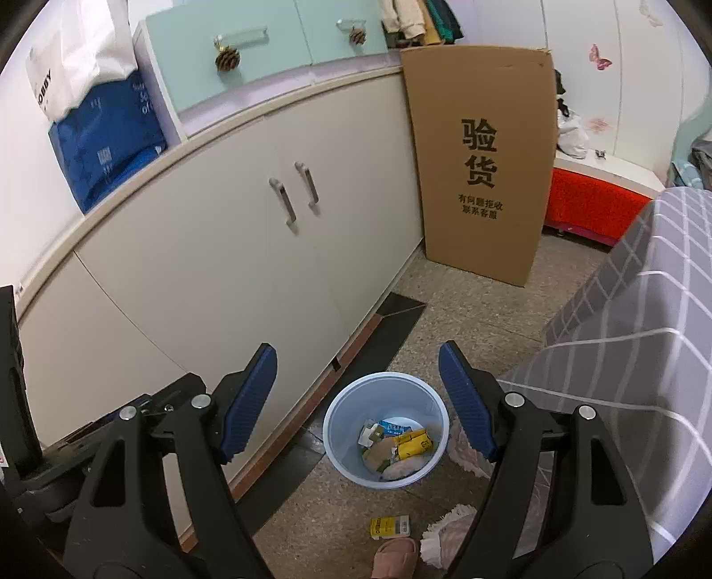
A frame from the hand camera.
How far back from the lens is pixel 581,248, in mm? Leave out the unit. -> 968
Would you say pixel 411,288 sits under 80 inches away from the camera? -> yes
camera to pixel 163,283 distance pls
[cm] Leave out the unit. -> 34.8
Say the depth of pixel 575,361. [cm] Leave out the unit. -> 13.9
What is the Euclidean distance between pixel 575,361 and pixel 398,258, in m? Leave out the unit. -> 0.858
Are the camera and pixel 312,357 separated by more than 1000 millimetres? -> no
